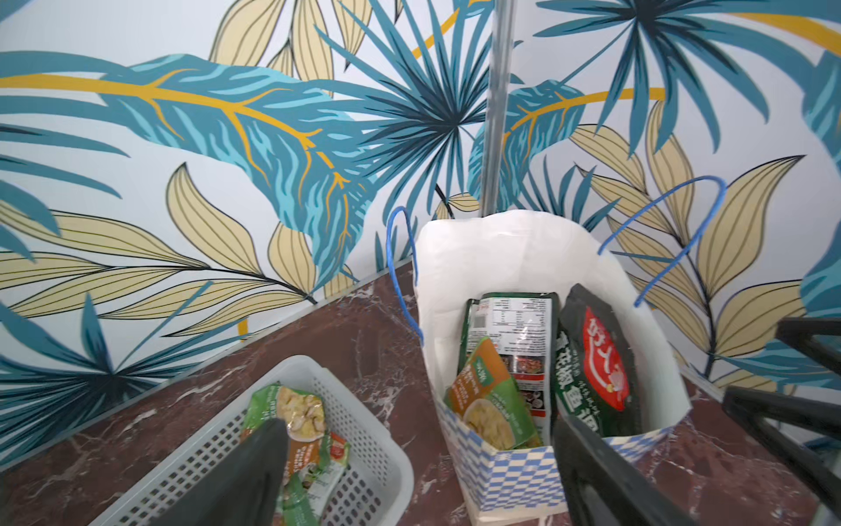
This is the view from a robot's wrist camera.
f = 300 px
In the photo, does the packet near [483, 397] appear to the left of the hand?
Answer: No
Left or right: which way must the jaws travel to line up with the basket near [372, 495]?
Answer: Left
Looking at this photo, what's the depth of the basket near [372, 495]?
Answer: 0.415 m
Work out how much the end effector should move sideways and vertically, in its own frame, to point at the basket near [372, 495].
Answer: Left by 0.067 m; down by 0.375 m
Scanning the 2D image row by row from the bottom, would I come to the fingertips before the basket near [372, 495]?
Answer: No
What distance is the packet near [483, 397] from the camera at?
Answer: 0.414 m
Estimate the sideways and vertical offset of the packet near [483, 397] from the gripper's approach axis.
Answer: Right by 0.089 m; down by 0.258 m
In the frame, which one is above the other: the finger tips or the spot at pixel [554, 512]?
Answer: The finger tips
